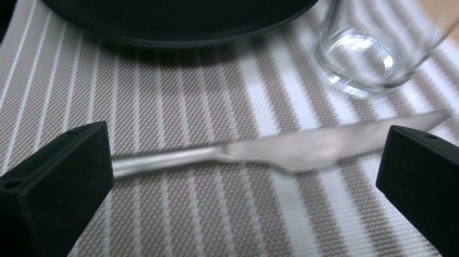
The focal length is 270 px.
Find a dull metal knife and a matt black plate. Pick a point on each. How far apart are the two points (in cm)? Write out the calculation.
Dull metal knife: pixel (280, 149), depth ≈ 13.4 cm
Matt black plate: pixel (181, 4), depth ≈ 19.6 cm
Gap across the image ≈ 11.5 cm
Depth gap = 19.6 − 13.4 = 6.2 cm
Distance = √(gap across the image² + depth gap²) = √(11.5² + 6.2²) = 13.1 cm
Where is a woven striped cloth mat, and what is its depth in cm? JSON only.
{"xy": [161, 225], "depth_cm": 11.8}
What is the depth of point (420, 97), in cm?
15.8
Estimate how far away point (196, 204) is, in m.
0.123
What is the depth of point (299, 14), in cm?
15.9
